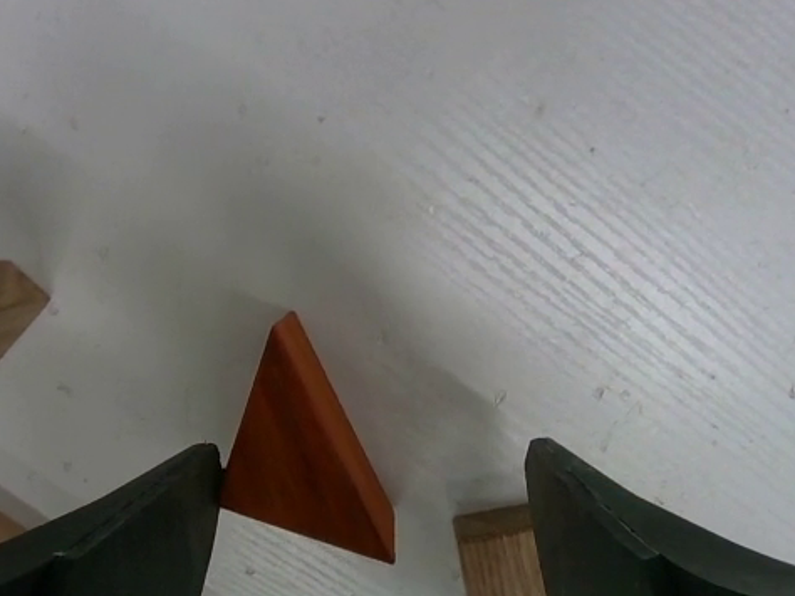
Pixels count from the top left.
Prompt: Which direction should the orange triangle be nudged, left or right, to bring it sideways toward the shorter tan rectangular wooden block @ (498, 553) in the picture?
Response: right

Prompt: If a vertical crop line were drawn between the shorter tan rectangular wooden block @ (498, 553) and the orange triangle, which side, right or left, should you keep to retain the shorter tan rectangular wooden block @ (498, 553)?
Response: right

